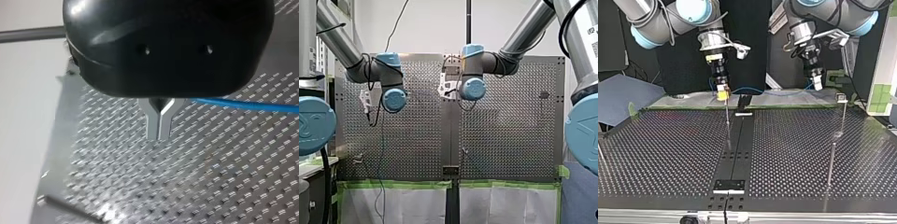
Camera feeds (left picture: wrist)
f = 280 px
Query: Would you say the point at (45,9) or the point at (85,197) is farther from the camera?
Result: point at (45,9)
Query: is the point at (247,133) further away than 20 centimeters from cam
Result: yes
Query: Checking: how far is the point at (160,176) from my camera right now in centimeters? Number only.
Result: 42.7
